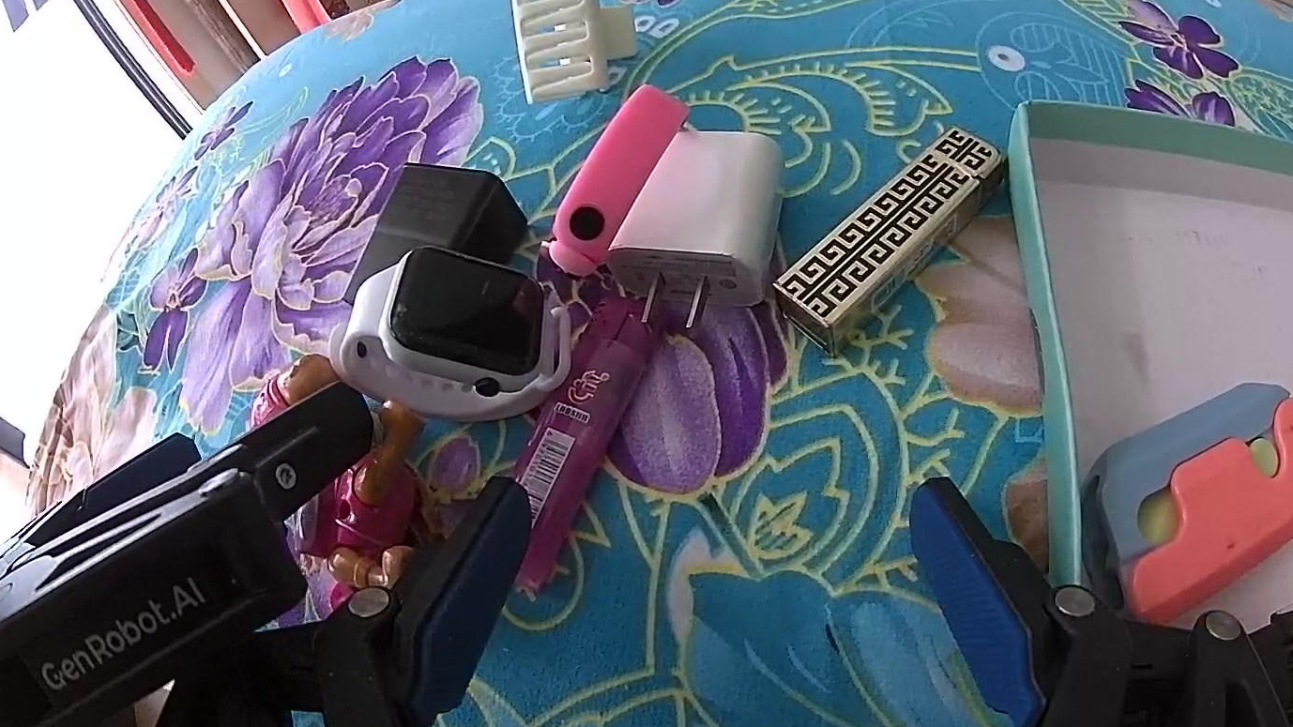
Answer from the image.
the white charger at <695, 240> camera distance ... 5 in
